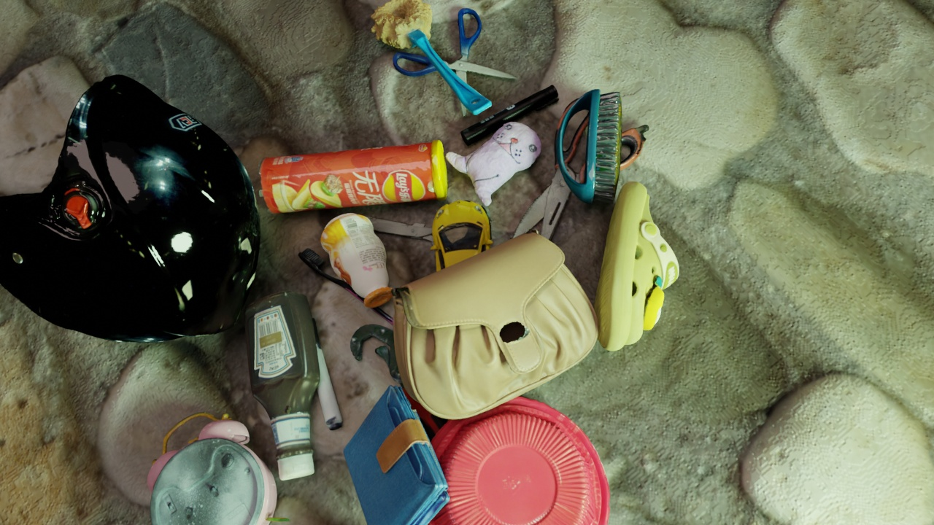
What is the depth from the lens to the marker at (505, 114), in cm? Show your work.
Edge pixels: (462, 139), (557, 92)
True size parallel to the image plane ≈ 13.2 cm
Apparent size = √((557 − 462)² + (139 − 92)²) = 106 px
Focal length ≈ 670 px
Distance = focal length × true size ÷ apparent size = 670 × 13.2 ÷ 106 = 83.4 cm
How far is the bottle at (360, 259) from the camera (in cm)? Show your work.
Edge pixels: (338, 215), (382, 305)
True size parallel to the image plane ≈ 11.3 cm
Apparent size = √((382 − 338)² + (305 − 215)²) = 100 px
Distance = focal length × true size ÷ apparent size = 670 × 11.3 ÷ 100 = 75.7 cm
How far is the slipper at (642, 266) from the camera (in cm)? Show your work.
Edge pixels: (642, 183), (611, 351)
True size parallel to the image plane ≈ 18.0 cm
Apparent size = √((642 − 611)² + (351 − 183)²) = 171 px
Distance = focal length × true size ÷ apparent size = 670 × 18.0 ÷ 171 = 70.5 cm
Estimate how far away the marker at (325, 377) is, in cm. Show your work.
Edge pixels: (313, 322), (342, 425)
True size parallel to the image plane ≈ 11.8 cm
Apparent size = √((342 − 313)² + (425 − 322)²) = 107 px
Distance = focal length × true size ÷ apparent size = 670 × 11.8 ÷ 107 = 73.9 cm
